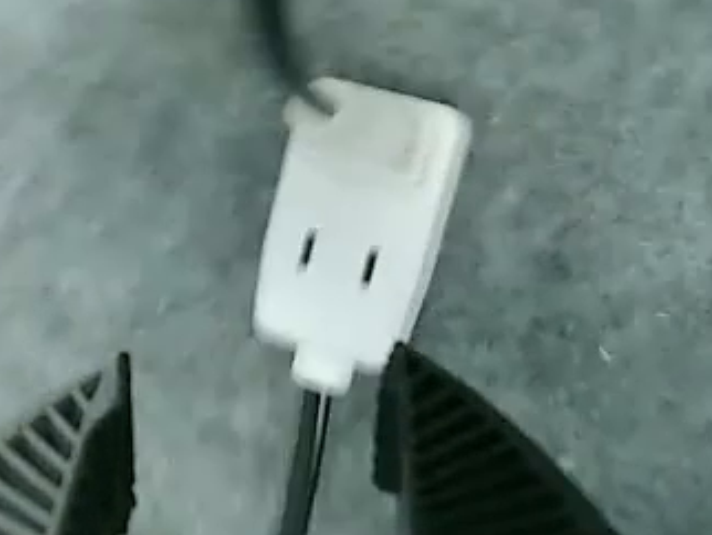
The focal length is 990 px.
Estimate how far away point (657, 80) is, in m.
0.192
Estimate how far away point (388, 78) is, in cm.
21.1
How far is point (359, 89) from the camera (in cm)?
19.8
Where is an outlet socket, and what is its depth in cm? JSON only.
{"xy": [361, 244], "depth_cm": 19.0}
